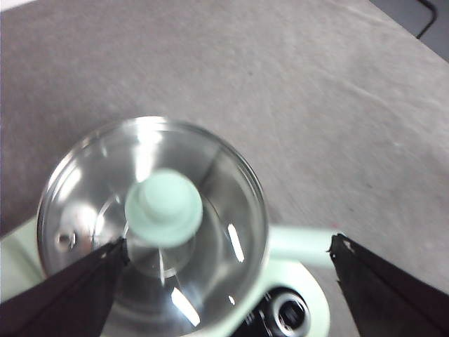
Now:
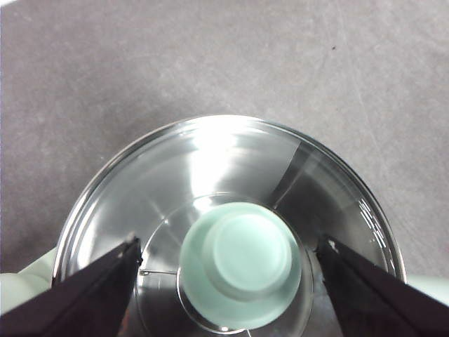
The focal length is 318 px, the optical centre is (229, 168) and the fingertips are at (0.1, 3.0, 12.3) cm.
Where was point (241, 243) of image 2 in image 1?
[162, 189]
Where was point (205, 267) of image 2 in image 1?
[141, 205]
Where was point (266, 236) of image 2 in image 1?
[176, 185]
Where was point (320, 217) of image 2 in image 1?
[225, 192]
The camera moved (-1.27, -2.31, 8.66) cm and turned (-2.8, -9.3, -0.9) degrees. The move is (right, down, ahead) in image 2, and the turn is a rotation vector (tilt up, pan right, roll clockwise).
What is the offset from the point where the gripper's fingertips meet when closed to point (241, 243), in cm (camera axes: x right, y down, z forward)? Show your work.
In image 1: (162, 189)
Lens distortion: small
Corrected for the turn = (162, 189) rotated by (2.8, 9.3, 0.9) degrees = (214, 172)
Shift in y = 172 - 243 = -71 px
Pixels from centre = 172 - 168 = 4 px
Depth = (focal length * move down - pixels from centre * move ahead) / shift = (318 * (-2.31) - 4 * 8.66) / (-71) = (-734.58 - 34.64) / (-71) = -769.22 / (-71) = 10.8 cm
Right of the camera = (x - centre x) * depth / focal length = (241 - 229) * 10.8 / 318 = 0.4 cm
Down from the camera = (y - centre y) * depth / focal length = (243 - 168) * 10.8 / 318 = 2.5 cm
Offset = (right, down, depth) - fingertips = (0.4, 2.5, 10.8) - (0.1, 3.0, 12.3) = (0.3, -0.5, -1.5) cm
Between the fingers? yes
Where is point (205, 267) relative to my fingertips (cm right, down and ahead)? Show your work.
In image 1: (141, 205)
Lens distortion: small
Corrected for the turn = (141, 205) rotated by (2.8, 9.3, 0.9) degrees = (194, 187)
Shift in y = 187 - 267 = -80 px
Pixels from centre = 187 - 168 = 19 px
Depth = (focal length * move down - pixels from centre * move ahead) / shift = (318 * (-2.31) - 19 * 8.66) / (-80) = (-734.58 - 164.54) / (-80) = -899.12 / (-80) = 11.2 cm
Right of the camera = (x - centre x) * depth / focal length = (205 - 229) * 11.2 / 318 = -0.8 cm
Down from the camera = (y - centre y) * depth / focal length = (267 - 168) * 11.2 / 318 = 3.5 cm
Offset = (right, down, depth) - fingertips = (-0.8, 3.5, 11.2) - (0.1, 3.0, 12.3) = (-0.9, 0.5, -1.1) cm
Between the fingers? yes
